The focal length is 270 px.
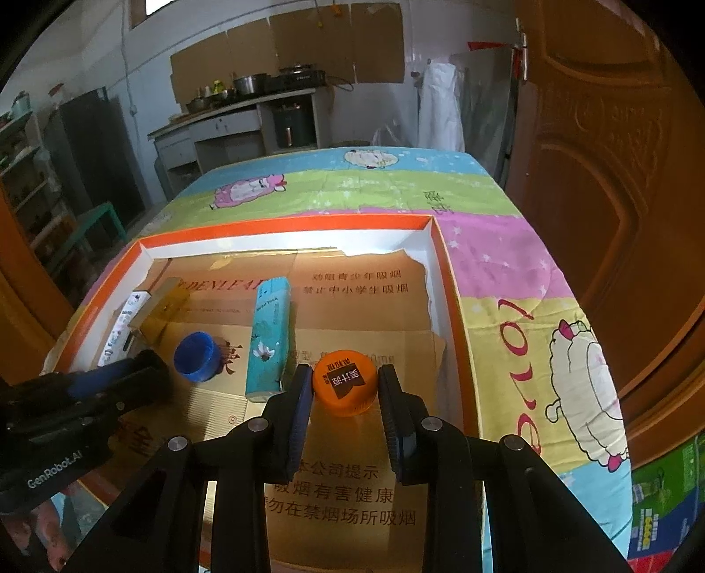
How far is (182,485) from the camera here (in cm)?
4.8

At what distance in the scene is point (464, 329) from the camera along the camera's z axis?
122mm

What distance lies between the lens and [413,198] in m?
0.286

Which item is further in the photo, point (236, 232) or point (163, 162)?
point (163, 162)

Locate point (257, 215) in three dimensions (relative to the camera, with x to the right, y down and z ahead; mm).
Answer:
(-102, -98, 288)

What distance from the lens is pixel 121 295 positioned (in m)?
0.205

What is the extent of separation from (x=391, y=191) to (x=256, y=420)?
0.293 meters

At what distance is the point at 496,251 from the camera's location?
0.704ft

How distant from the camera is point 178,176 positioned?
5.130 ft

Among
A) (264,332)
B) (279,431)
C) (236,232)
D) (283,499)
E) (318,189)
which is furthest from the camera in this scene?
(318,189)

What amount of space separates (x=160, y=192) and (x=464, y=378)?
2.951m

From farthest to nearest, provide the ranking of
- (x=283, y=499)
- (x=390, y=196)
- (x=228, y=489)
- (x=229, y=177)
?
1. (x=229, y=177)
2. (x=390, y=196)
3. (x=283, y=499)
4. (x=228, y=489)

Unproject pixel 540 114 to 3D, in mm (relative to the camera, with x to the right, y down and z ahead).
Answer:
(547, -530, 483)

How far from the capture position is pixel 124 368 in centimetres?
13.2

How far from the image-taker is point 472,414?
0.098 meters

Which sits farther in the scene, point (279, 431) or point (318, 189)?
point (318, 189)

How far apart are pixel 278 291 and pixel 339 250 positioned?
0.071 m

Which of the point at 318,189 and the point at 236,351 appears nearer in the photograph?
the point at 236,351

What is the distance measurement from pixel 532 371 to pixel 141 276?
356 millimetres

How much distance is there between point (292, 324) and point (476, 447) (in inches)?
5.05

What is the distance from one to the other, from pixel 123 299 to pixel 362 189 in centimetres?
29.7

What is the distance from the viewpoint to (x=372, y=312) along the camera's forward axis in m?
0.170

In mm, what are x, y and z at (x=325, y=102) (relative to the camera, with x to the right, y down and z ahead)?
(-133, -1211, 1332)
